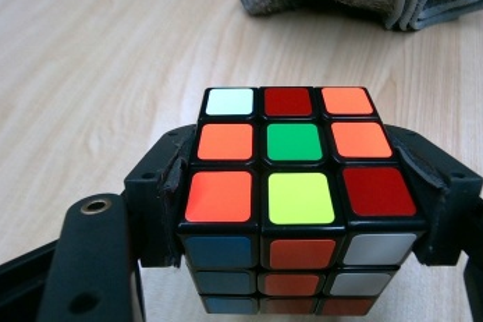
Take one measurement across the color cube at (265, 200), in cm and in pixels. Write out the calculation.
True size ≈ 5.9 cm
Endpoints: (183, 200), (414, 200)
Size in pixels = 414 - 183 = 231 px
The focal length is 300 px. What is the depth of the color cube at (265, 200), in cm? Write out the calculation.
Depth = focal length * true size / size in pixels = 300 * 5.9 / 231 = 7.7 cm
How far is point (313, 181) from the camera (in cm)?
8.2
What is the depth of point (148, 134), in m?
0.18
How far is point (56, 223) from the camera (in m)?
0.15
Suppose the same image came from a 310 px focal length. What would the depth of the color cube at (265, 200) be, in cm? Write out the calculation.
Depth = focal length * true size / size in pixels = 310 * 5.9 / 231 = 7.9 cm
